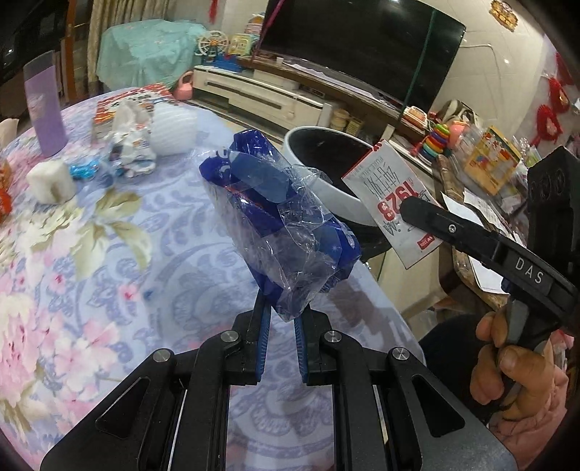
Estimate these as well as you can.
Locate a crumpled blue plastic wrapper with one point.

x=286, y=232

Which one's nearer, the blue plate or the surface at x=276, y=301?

I can't tell, because I don't see any blue plate.

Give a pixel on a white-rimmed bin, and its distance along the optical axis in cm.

x=323, y=184, 23 cm

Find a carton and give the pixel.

x=395, y=210

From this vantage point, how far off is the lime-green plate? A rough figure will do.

I don't see a lime-green plate.

